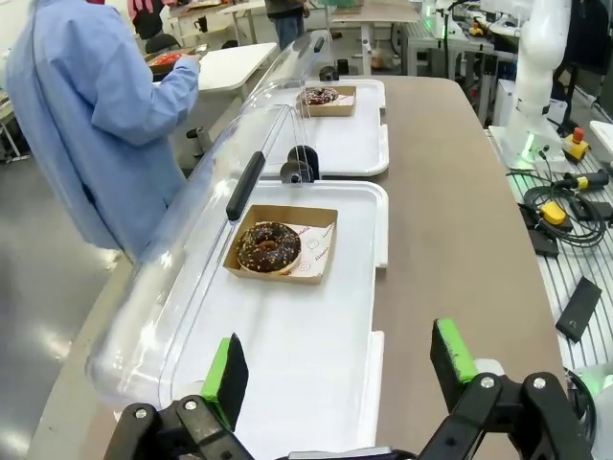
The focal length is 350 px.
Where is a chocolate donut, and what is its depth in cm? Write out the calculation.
Position in the image: (269, 246)
Endpoints: (238, 245), (299, 249)
Span in pixels = sqrt((299 - 238)**2 + (249 - 245)**2) = 61 px
True span ~ 8.8 cm
Depth = focal length * true span / span in pixels = 350 * 8.8 / 61 = 50.5 cm
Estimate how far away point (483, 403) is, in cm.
8.0
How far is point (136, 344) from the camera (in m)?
0.242
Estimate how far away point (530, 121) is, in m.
0.774
